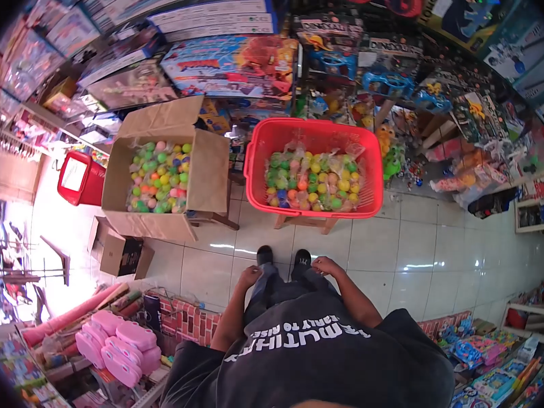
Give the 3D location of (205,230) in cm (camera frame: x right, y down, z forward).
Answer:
(-48.9, 19.6, 148.0)

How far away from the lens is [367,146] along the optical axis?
2.037 feet

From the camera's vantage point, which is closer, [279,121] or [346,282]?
[346,282]

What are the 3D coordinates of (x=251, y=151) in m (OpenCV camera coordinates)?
(-0.062, -0.155, 0.600)

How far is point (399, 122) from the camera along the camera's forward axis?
1194 mm

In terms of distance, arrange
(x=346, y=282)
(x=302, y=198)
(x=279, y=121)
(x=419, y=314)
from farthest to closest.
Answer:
(x=419, y=314) > (x=302, y=198) > (x=279, y=121) > (x=346, y=282)

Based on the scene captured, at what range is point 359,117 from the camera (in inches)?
31.37

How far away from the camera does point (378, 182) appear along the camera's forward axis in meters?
0.57

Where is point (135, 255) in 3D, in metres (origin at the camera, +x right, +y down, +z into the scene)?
(-1.011, 0.376, 1.276)

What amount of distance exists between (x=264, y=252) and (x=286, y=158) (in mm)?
798

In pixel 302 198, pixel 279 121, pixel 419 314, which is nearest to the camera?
pixel 279 121

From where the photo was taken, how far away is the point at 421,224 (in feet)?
4.27

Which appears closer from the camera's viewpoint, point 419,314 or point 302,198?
point 302,198

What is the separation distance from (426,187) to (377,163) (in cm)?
116.2

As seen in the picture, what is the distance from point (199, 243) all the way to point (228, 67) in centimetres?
126.4

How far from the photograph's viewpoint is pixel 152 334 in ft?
2.76

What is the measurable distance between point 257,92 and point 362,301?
675mm

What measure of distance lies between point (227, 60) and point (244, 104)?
32.4 centimetres

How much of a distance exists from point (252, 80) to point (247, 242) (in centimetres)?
111.7

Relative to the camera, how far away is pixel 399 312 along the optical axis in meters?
0.30

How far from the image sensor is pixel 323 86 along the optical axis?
1.01m

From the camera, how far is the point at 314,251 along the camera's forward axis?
1380mm
